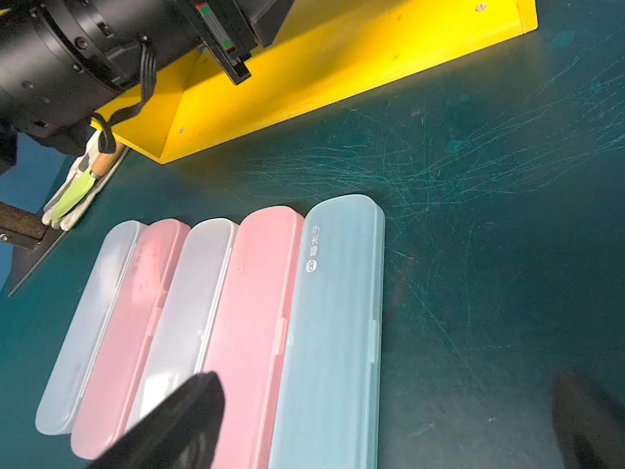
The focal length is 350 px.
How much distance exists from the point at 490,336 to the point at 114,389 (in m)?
0.36

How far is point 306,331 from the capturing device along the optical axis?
28.5 centimetres

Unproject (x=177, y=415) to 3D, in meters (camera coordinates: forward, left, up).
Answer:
(0.090, 0.029, -0.037)

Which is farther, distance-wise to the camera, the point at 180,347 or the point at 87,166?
the point at 87,166

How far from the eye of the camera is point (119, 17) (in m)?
0.21

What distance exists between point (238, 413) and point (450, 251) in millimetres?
200

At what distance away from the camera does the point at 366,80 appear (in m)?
0.35

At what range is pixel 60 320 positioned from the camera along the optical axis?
0.56 m

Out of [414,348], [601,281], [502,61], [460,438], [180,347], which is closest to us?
[601,281]

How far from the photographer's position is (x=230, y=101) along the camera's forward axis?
49.2 cm

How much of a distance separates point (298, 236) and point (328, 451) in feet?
0.52

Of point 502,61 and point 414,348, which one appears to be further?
point 502,61

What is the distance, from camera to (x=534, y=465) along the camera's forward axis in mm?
182

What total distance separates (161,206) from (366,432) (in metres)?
0.40

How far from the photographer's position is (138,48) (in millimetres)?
224

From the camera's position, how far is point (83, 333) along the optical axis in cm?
47.5

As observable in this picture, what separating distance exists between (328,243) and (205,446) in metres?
0.21

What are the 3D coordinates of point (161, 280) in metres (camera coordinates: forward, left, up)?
(0.426, 0.158, -0.043)

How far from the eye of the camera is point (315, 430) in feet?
0.83

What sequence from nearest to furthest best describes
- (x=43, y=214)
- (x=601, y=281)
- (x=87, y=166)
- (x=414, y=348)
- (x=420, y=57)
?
(x=601, y=281) → (x=414, y=348) → (x=420, y=57) → (x=87, y=166) → (x=43, y=214)

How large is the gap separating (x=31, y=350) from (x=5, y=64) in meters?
0.48

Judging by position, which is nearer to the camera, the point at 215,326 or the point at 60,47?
the point at 60,47

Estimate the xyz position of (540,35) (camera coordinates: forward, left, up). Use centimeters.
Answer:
(25.2, -19.3, 15.7)
